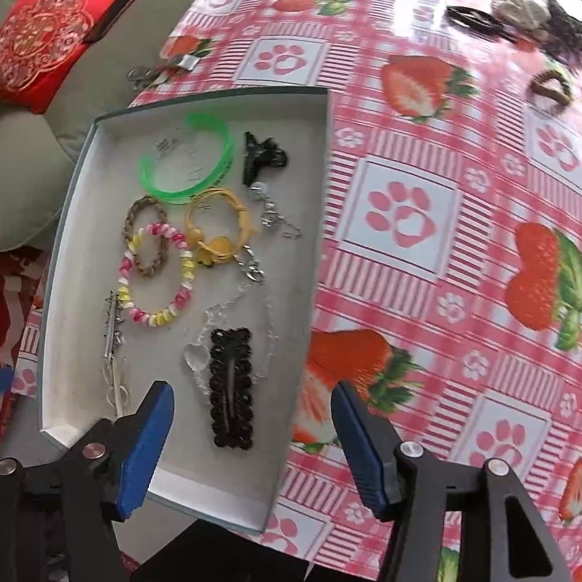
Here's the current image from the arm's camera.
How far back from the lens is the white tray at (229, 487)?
The camera is 20.6 centimetres from the white tray at (229, 487).
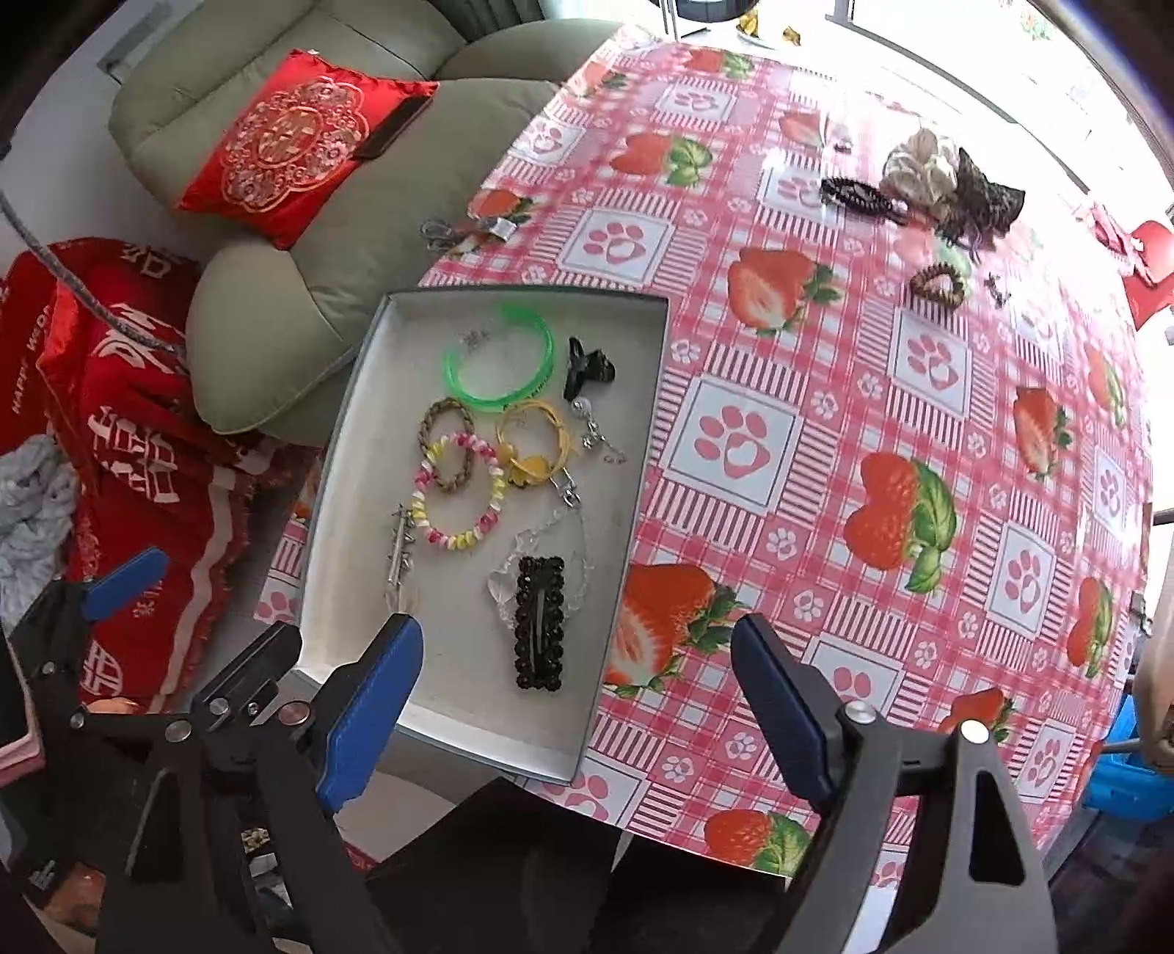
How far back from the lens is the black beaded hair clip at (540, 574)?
The camera is 26.8 centimetres from the black beaded hair clip at (540, 574).
